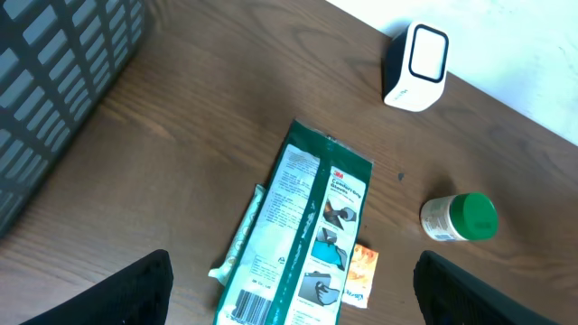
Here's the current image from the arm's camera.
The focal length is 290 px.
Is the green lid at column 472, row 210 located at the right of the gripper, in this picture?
Yes
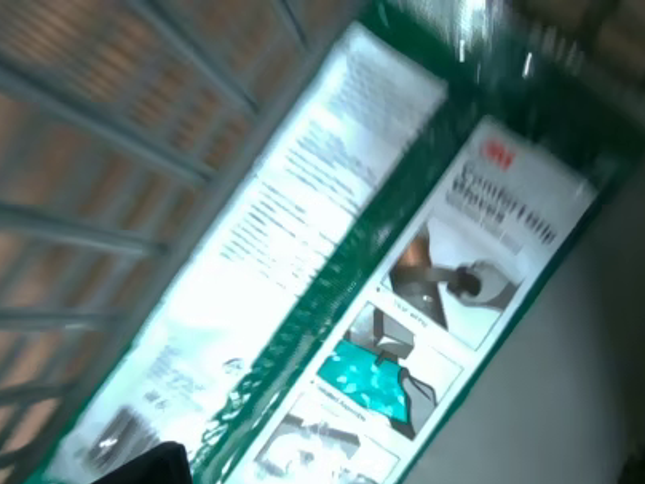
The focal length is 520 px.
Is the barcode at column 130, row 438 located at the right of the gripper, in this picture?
No
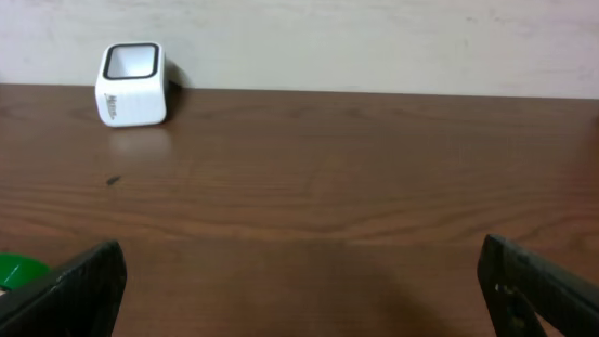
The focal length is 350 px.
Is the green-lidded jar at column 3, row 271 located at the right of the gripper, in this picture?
No
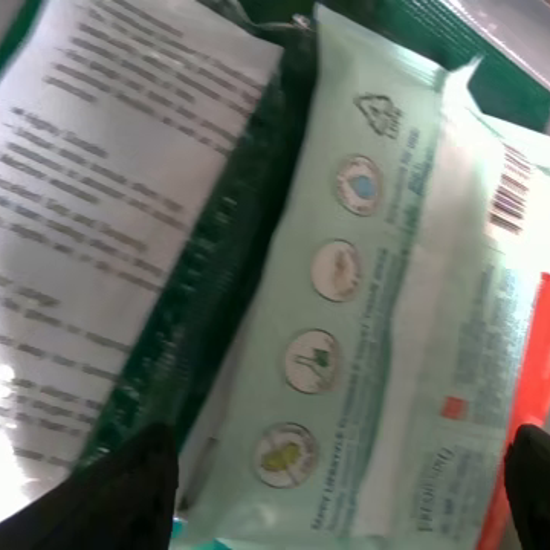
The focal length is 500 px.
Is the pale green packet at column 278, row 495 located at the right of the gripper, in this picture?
No
